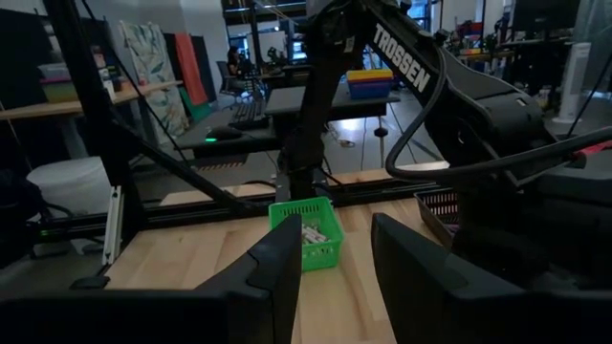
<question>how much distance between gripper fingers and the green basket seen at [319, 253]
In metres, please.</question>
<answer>0.380</answer>
